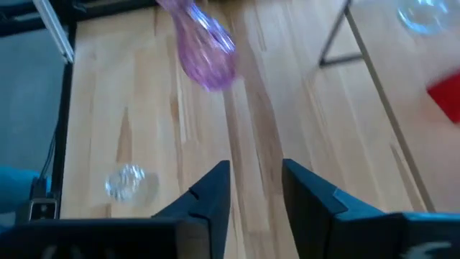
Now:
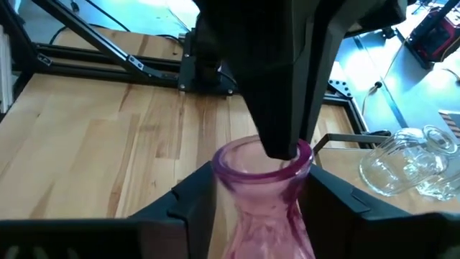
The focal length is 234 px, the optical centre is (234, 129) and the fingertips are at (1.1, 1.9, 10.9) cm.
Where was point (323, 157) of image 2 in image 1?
[356, 15]
